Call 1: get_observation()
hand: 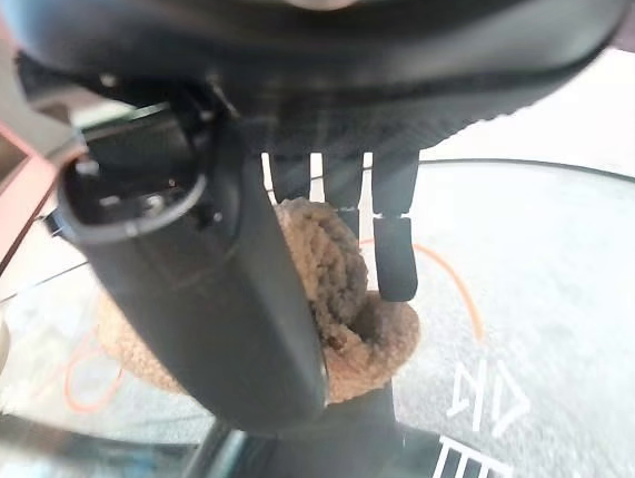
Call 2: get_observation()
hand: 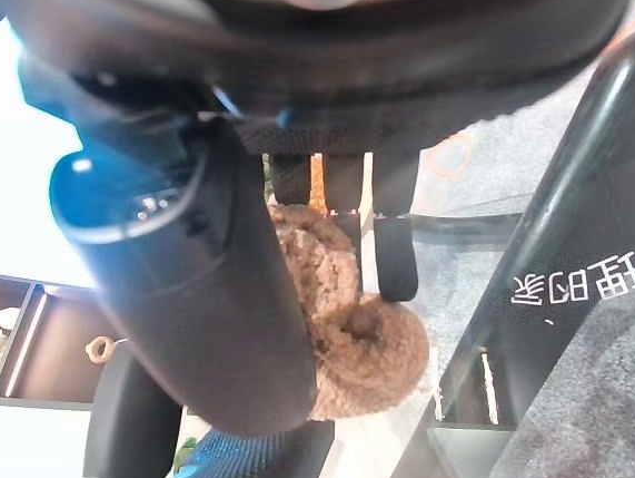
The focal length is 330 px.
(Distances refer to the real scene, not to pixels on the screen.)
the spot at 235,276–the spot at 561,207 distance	28.4 centimetres
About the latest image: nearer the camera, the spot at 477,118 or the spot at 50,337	the spot at 477,118
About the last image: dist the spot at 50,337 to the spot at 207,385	147.0 centimetres
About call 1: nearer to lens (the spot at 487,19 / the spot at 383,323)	the spot at 487,19
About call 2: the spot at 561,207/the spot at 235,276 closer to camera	the spot at 235,276
